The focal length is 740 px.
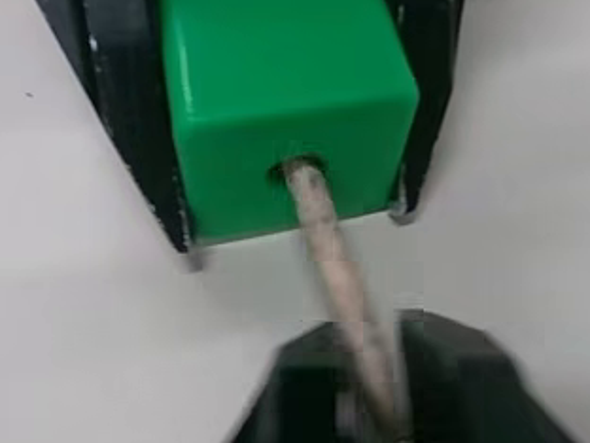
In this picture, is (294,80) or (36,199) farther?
(36,199)

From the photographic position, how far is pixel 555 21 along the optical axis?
0.12 meters

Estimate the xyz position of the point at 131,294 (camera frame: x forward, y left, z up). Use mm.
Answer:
(104, 23, -10)

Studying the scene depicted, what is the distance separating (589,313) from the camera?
4.00 inches

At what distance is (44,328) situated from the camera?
0.10 m

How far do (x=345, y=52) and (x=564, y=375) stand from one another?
0.05 meters

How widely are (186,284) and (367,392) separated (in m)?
0.03

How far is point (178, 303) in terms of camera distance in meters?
0.10

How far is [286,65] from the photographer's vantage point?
0.09 m

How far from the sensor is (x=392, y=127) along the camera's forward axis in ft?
0.30

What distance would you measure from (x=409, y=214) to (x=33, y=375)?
0.187ft

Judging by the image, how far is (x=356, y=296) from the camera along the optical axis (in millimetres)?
98

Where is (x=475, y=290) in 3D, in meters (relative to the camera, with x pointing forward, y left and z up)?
(0.103, -0.025, -0.010)

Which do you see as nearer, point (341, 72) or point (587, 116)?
point (341, 72)

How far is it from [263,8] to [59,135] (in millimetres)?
41

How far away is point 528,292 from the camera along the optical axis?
10.3 cm
